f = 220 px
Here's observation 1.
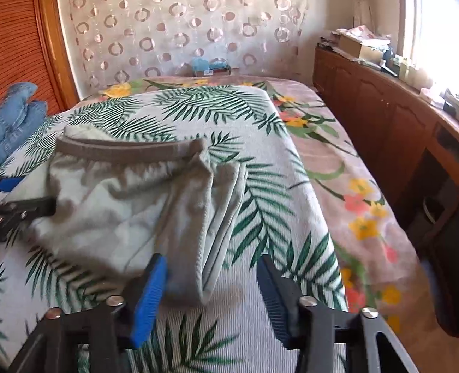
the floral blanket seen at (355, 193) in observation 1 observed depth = 55.2cm
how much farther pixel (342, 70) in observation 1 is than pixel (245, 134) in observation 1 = 107.8cm
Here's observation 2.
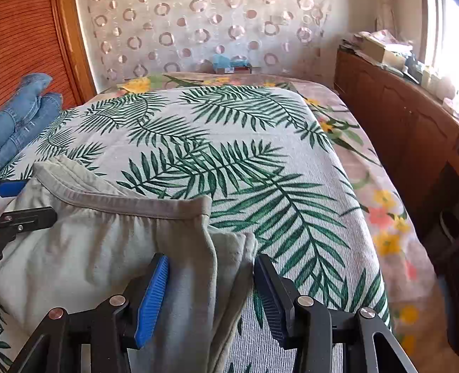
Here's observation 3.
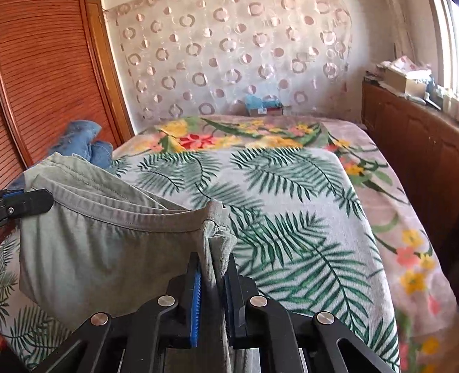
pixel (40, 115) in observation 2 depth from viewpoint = 29.9cm
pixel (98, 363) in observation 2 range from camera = 3.8cm
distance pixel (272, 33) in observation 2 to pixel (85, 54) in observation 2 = 178.7cm
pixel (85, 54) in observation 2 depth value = 154.7cm
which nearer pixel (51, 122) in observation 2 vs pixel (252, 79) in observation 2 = pixel (51, 122) in observation 2
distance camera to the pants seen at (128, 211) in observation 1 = 15.4cm
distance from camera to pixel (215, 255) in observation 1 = 13.6cm
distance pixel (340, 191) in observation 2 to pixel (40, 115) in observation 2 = 50.8cm
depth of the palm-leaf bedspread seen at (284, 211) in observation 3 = 29.4cm
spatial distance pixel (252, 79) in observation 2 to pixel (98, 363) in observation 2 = 136.9cm
